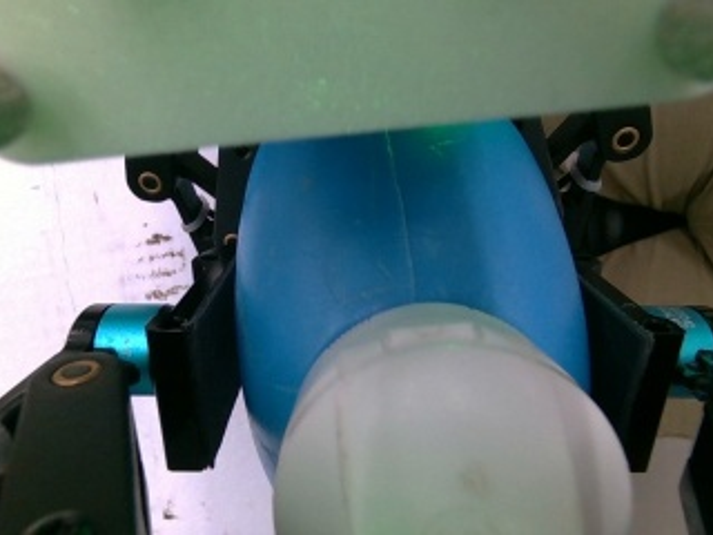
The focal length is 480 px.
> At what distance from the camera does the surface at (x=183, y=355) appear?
8 cm
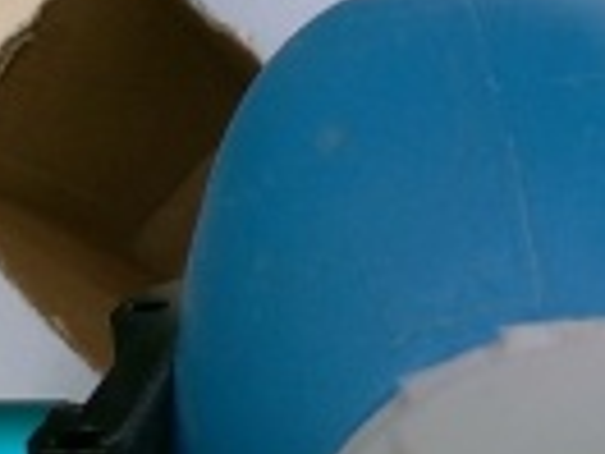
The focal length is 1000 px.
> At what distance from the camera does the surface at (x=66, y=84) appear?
35 cm
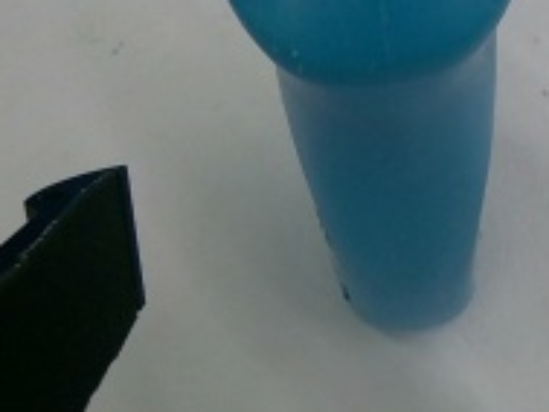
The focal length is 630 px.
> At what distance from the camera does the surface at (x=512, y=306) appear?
20 cm
